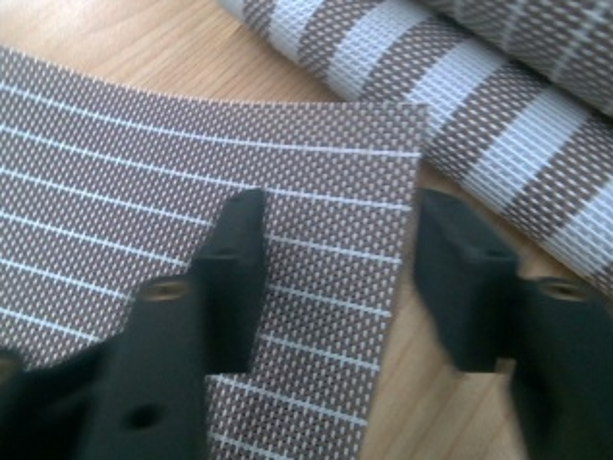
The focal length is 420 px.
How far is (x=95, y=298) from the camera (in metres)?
0.105

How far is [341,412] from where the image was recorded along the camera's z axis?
0.101 meters

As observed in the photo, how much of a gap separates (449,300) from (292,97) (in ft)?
0.271

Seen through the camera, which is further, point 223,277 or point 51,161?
point 51,161

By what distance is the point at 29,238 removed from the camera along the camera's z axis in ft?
0.370

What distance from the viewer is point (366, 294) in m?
0.096

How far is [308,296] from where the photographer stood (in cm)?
9.8

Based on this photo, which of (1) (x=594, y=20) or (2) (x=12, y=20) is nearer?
(1) (x=594, y=20)

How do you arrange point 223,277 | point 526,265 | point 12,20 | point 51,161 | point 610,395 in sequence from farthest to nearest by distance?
1. point 12,20
2. point 51,161
3. point 526,265
4. point 223,277
5. point 610,395

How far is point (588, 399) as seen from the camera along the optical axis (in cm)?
4.9

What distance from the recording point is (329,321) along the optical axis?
3.76 inches

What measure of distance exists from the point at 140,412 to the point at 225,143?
7.8 cm

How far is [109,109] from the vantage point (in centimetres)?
12.4

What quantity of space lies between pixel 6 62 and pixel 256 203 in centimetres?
10.1

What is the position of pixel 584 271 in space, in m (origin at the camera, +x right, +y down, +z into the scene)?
(0.063, 0.009, 0.092)

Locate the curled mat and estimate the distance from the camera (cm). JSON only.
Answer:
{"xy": [532, 122], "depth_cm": 9.4}

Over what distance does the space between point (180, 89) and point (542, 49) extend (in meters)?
0.105

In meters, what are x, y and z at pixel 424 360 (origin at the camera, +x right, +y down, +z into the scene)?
(0.029, 0.032, 0.103)
